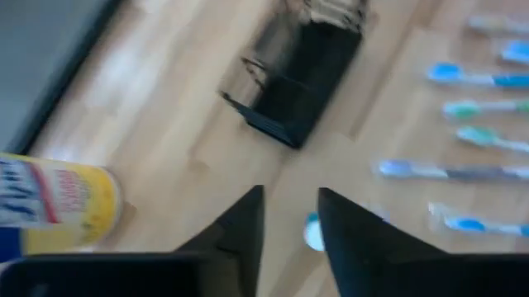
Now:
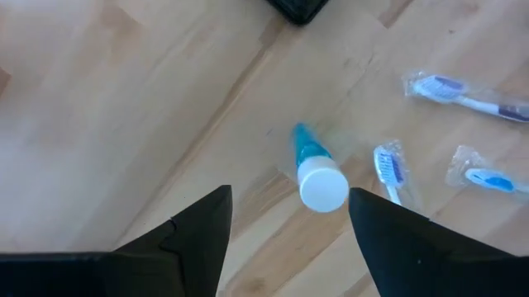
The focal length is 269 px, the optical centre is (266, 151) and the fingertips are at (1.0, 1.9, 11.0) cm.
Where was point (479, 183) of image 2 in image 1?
[457, 228]
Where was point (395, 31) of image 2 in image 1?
[359, 140]
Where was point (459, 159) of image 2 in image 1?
[434, 213]
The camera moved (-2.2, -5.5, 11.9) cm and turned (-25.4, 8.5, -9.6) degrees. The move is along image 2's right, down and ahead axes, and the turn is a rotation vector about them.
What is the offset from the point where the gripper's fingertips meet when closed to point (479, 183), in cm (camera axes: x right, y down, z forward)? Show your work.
Match in image 1: (457, 228)
Lens distortion: small
Without the rotation = (457, 228) rotated by (25.4, -8.5, 9.6) degrees = (392, 129)
Parallax in x = 392 - 479 = -87 px
Pixels from centre = 392 - 266 = 126 px
Depth = (focal length * move right - pixels from centre * move ahead) / parallax = (269 * (-2.2) - 126 * 11.9) / (-87) = (-591.8 - 1499.4) / (-87) = -2091.2 / (-87) = 24.0 cm
Right of the camera ~ 19.3 cm
Down from the camera ~ 2.9 cm
Offset = (right, down, depth) - fingertips = (19.3, 2.9, 24.0) - (1.0, 1.9, 11.0) = (18.3, 1.0, 13.0) cm
Between the fingers? no
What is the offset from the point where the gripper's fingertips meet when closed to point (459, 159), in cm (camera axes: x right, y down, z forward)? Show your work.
Match in image 1: (434, 213)
Lens distortion: small
Without the rotation = (434, 213) rotated by (25.4, -8.5, 9.6) degrees = (378, 114)
Parallax in x = 378 - 459 = -81 px
Pixels from centre = 378 - 266 = 112 px
Depth = (focal length * move right - pixels from centre * move ahead) / parallax = (269 * (-2.2) - 112 * 11.9) / (-81) = (-591.8 - 1332.8) / (-81) = -1924.6 / (-81) = 23.8 cm
Right of the camera ~ 17.4 cm
Down from the camera ~ 0.7 cm
Offset = (right, down, depth) - fingertips = (17.4, 0.7, 23.8) - (1.0, 1.9, 11.0) = (16.4, -1.2, 12.8) cm
Between the fingers? no
